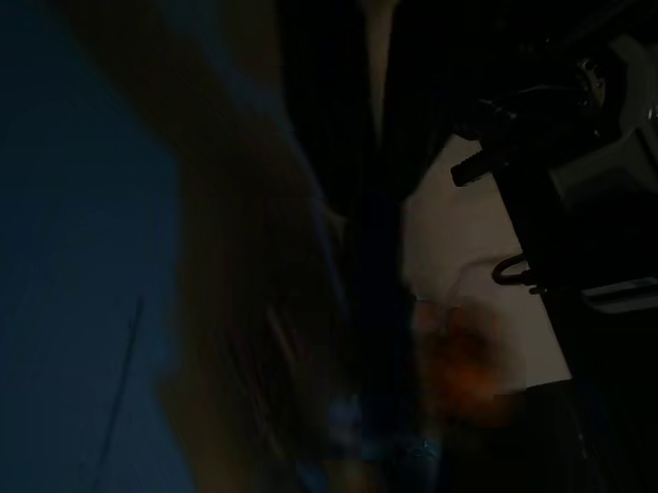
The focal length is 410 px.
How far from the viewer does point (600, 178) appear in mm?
184

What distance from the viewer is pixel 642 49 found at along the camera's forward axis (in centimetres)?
15.2

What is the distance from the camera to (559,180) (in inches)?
7.70

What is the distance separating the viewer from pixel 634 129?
16.8 centimetres

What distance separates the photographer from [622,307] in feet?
0.609

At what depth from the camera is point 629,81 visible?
0.509 ft

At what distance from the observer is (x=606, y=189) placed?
0.183 meters

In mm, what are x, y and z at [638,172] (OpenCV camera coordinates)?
(133, -35, 174)

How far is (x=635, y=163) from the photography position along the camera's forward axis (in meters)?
0.174

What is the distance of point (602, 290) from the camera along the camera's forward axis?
0.181 metres
